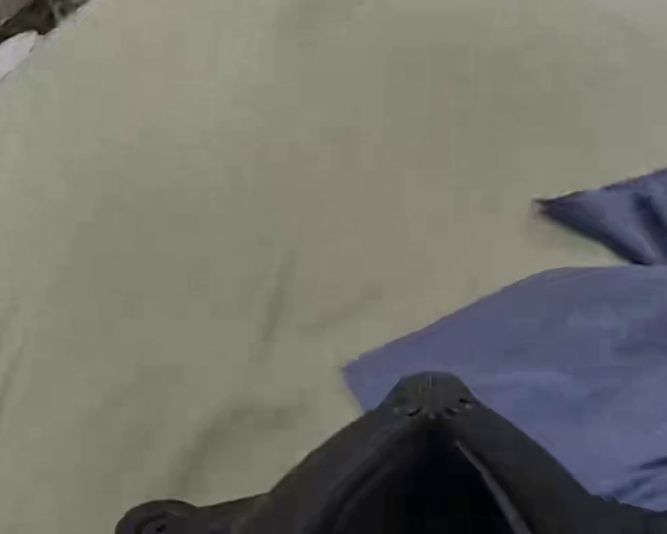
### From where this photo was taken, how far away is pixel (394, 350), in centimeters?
21.9 centimeters

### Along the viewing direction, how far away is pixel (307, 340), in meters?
0.231 meters

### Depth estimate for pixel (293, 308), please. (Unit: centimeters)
24.2 centimeters

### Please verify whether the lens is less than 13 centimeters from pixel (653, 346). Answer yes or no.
No

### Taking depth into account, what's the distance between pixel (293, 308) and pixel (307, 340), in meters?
0.023 meters

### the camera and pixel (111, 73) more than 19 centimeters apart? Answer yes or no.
Yes

